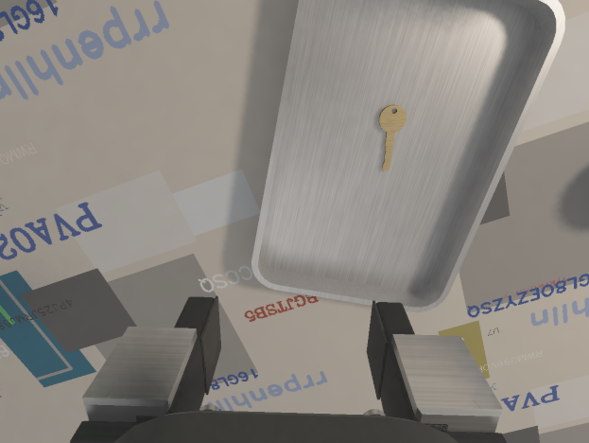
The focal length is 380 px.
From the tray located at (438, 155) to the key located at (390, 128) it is 4.8 centimetres.
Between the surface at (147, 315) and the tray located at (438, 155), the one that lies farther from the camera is the surface at (147, 315).
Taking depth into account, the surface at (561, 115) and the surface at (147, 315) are 40.4 centimetres apart.
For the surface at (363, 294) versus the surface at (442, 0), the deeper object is the surface at (363, 294).
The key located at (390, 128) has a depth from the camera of 29.4 centimetres.
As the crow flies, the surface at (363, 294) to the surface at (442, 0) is 23.6 centimetres.
